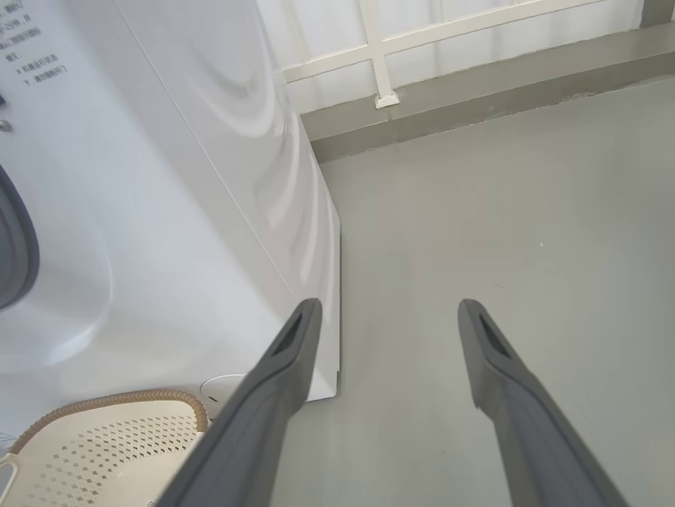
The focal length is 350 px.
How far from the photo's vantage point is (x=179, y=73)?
11.03 inches

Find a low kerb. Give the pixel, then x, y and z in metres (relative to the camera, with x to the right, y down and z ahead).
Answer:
(492, 92), at (0.421, -0.439, 0.931)

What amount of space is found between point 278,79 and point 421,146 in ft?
1.700

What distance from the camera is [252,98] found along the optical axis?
0.423 meters

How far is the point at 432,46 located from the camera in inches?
42.53

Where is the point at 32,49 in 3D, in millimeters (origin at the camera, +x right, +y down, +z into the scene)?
(-161, -107, 200)

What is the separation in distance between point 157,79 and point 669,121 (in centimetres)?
97.9

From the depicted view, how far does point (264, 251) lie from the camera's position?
1.154ft

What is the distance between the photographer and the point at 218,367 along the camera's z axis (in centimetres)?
40.7

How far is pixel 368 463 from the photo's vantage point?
16.02 inches

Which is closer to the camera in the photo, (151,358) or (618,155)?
(151,358)

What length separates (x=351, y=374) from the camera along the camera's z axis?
1.670 feet

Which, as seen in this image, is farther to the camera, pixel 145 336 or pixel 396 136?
pixel 396 136

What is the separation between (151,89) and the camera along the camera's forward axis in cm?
24.4

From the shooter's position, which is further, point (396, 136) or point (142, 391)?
point (396, 136)

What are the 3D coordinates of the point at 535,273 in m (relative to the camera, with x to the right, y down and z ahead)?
(0.322, 0.032, 0.530)

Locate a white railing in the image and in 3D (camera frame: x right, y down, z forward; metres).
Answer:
(379, 63), at (0.118, -0.532, 1.002)

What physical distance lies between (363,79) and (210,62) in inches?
34.33

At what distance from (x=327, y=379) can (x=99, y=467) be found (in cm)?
35.9
